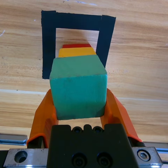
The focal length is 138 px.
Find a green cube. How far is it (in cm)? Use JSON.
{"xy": [78, 88], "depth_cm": 10.0}
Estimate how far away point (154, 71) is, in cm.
22.7
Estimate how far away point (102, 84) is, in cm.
9.9
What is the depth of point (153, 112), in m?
0.27
